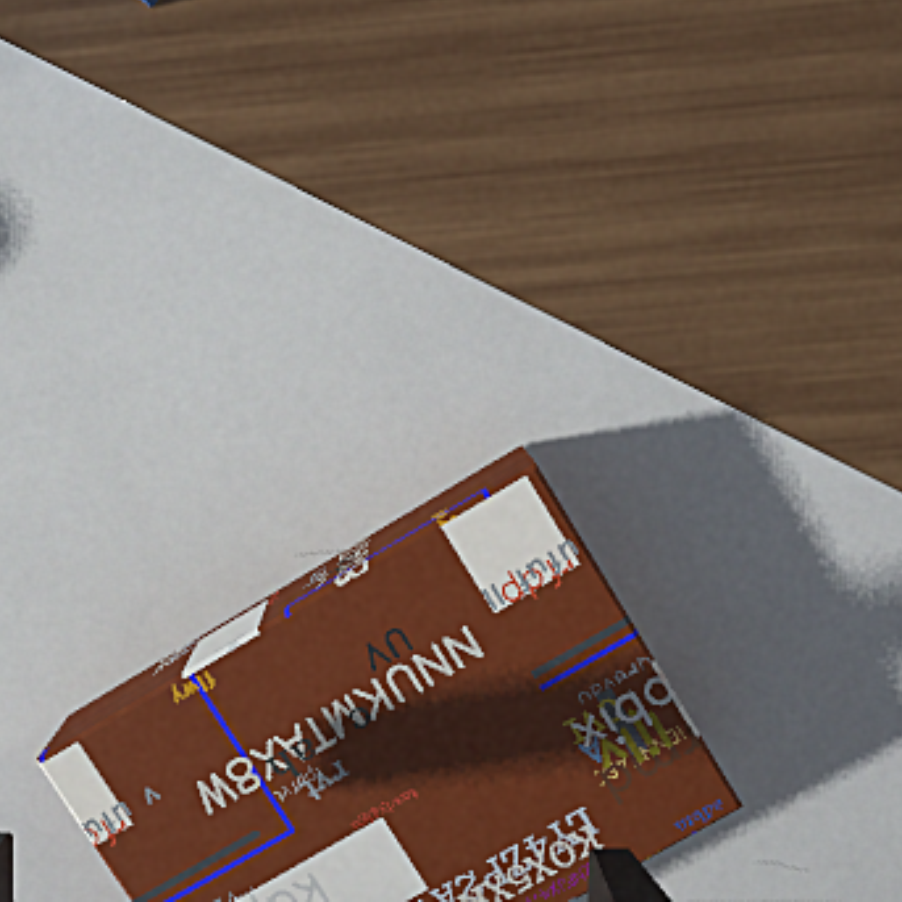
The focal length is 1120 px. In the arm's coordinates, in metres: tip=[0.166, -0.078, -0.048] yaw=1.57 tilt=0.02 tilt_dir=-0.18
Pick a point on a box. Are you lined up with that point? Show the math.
Box: at (401, 727)
Where the gripper would land: (310, 797)
Gap right in the image: about 0.014 m
Gap up in the image: about 0.012 m
Image right, in the arm's axes = (cos(yaw), sin(yaw)) = (cos(1.57), sin(1.57)) = (0.001, 1.000)
Image up, in the arm's axes = (-sin(yaw), cos(yaw)) = (-1.000, 0.001)
Move = gap right * image right + gap up * image up = 0.014 * (0.001, 1.000) + 0.012 * (-1.000, 0.001) = (-0.012, 0.014) m
Target = tip + move = (0.166, -0.078) + (-0.012, 0.014) = (0.154, -0.064) m
Length of the move = sqrt((-0.012)^2 + 0.014^2) = 0.018 m
Lined up (within 0.02 m)? 0.018 < 0.02, so yes
